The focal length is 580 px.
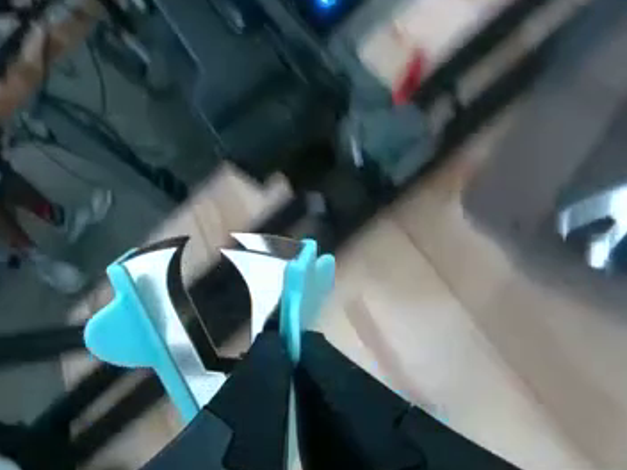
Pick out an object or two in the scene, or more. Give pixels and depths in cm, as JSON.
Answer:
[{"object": "light-blue staple remover", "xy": [164, 305], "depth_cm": 12.9}]

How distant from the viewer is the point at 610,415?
318 mm

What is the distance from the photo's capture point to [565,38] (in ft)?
1.44

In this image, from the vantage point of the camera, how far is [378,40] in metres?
0.57

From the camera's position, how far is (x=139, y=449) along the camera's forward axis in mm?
483

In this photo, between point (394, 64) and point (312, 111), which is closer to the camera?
point (312, 111)

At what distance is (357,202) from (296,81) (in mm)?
117

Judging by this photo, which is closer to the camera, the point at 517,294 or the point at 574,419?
the point at 574,419

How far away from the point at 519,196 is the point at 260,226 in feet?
0.70

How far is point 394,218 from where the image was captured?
0.46 meters

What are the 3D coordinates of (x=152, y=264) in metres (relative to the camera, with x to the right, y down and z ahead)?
(-0.037, 0.007, 0.131)

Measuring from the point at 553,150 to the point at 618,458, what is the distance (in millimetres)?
192

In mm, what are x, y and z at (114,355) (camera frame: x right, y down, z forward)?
(-48, 29, 136)

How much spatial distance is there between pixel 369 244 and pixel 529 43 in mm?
191

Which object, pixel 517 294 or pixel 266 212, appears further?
pixel 266 212

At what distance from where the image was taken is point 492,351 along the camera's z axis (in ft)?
1.21

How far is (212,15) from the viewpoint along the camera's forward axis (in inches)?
15.02

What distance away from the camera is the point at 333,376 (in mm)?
85
